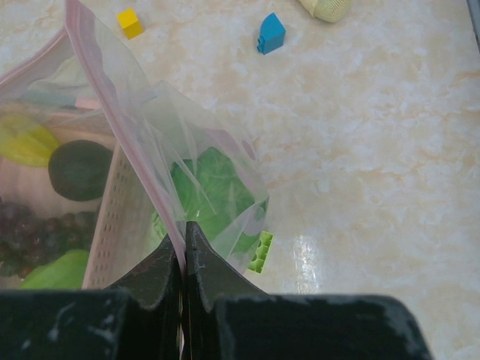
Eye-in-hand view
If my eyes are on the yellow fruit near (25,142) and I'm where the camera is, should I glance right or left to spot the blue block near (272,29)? right
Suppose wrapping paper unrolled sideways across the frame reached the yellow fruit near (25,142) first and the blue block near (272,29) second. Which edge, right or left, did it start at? left
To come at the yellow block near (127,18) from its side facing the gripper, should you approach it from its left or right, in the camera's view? right
